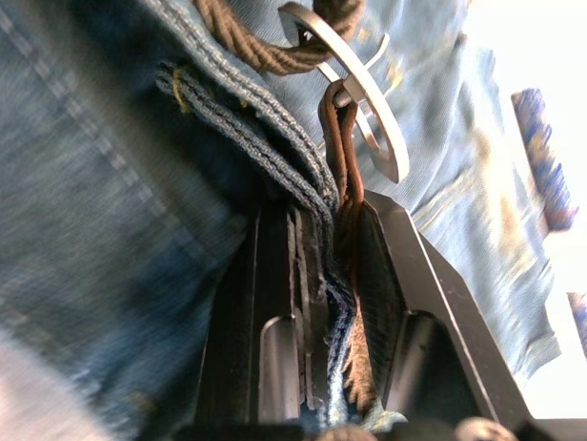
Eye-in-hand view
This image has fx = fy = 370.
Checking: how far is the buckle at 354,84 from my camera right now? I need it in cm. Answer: 8.1
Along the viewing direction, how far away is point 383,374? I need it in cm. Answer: 7.0
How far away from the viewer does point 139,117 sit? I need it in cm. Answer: 7.9
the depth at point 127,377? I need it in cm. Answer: 7.4
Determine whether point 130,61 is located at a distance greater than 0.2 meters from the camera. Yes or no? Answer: no
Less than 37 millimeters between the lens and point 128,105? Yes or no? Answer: no
